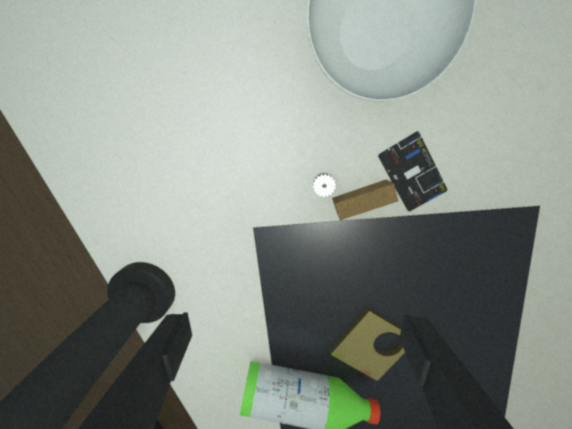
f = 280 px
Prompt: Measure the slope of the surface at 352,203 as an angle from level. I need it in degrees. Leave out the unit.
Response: 0

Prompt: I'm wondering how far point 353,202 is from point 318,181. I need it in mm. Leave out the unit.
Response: 48

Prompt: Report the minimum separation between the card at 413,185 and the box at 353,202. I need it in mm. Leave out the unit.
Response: 4

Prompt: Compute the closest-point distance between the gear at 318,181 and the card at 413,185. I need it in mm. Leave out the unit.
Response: 60

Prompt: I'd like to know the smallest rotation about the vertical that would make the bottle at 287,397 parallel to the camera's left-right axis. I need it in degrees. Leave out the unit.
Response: 11

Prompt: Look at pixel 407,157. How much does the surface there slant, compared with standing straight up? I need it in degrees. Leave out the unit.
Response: 90

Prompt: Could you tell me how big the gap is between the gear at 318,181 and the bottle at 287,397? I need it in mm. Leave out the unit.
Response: 265

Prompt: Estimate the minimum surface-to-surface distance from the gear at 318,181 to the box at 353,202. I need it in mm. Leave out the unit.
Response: 10

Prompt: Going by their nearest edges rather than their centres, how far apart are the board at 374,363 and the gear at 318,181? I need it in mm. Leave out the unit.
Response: 180

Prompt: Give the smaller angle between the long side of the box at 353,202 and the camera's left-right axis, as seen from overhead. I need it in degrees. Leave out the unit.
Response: 20

